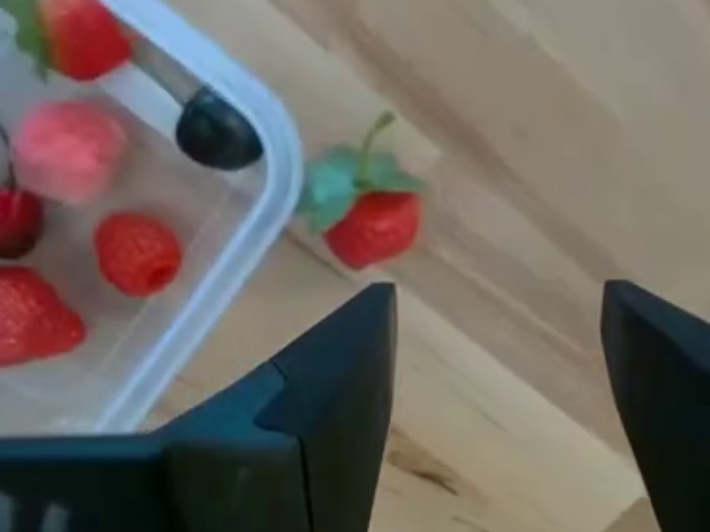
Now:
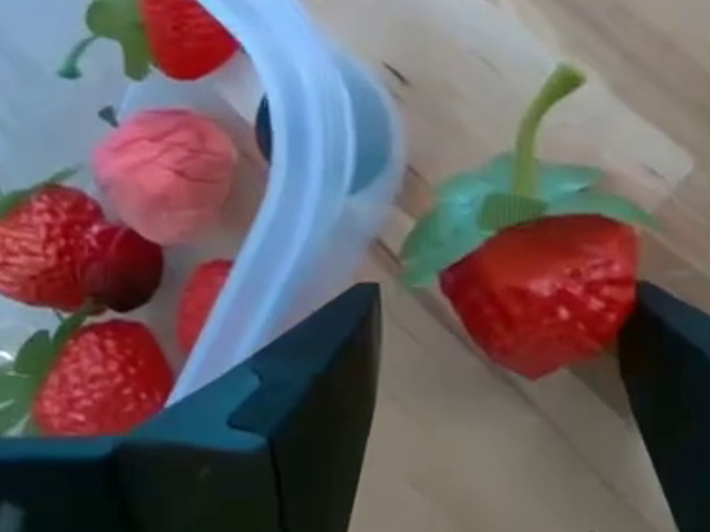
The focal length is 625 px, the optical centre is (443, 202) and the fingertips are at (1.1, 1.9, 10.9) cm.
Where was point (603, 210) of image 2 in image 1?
[408, 188]
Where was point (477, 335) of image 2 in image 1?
[340, 253]
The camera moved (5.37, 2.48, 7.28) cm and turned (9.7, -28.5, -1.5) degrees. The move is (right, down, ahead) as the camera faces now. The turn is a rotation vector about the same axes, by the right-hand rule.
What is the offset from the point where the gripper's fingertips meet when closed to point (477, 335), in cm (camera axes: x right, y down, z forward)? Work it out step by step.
In image 1: (340, 253)
Lens distortion: small
With the camera's turn undone = (340, 253) rotated by (-9.7, 28.5, 1.5) degrees = (659, 371)
Disparity in x = 659 - 477 = 182 px
Pixels from centre = 659 - 443 = 216 px
Depth = (focal length * move right - pixels from centre * move ahead) / disparity = (625 * 5.37 - 216 * 7.28) / 182 = (3356.25 - 1572.48) / 182 = 1783.77 / 182 = 9.8 cm
Right of the camera = (x - centre x) * depth / focal length = (477 - 443) * 9.8 / 625 = 0.5 cm
Down from the camera = (y - centre y) * depth / focal length = (335 - 202) * 9.8 / 625 = 2.1 cm
From the fingertips = (right, down, depth) - fingertips = (0.5, 2.1, 9.8) - (1.1, 1.9, 10.9) = (-0.6, 0.2, -1.1) cm
Is that point where the fingertips would close? yes
